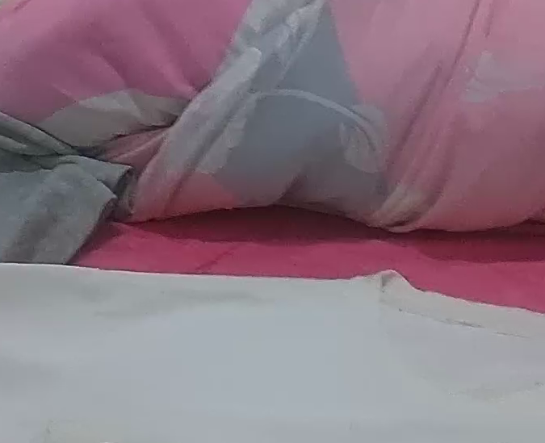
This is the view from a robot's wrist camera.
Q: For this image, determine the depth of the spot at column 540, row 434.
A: 33.0 cm
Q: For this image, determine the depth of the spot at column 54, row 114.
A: 50.0 cm
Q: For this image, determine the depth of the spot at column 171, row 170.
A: 47.4 cm
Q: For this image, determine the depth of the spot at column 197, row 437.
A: 33.4 cm
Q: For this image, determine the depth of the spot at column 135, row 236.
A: 52.3 cm
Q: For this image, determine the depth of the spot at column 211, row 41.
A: 44.5 cm
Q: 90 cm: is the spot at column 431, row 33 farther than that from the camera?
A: No
